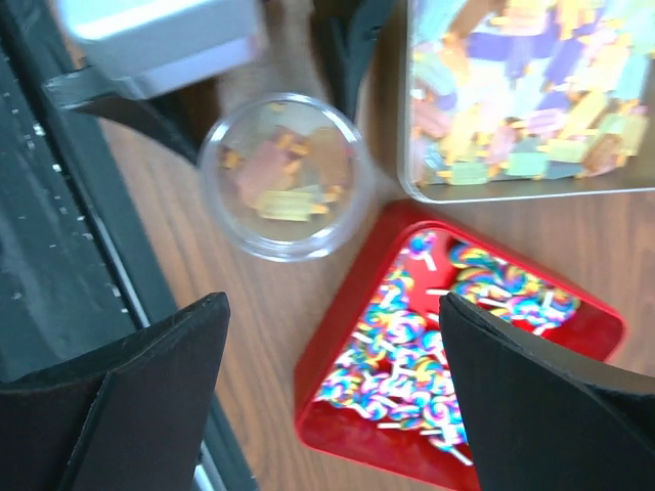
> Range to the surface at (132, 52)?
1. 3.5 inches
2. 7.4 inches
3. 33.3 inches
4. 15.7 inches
1
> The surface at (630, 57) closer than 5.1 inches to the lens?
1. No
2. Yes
1
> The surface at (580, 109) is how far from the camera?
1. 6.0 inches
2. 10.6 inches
2
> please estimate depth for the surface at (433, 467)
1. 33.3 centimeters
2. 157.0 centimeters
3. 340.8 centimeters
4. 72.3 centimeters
1
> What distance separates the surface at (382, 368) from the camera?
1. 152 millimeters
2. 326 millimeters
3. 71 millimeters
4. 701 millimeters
2
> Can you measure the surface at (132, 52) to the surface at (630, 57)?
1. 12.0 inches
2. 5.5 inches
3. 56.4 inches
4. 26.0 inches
1
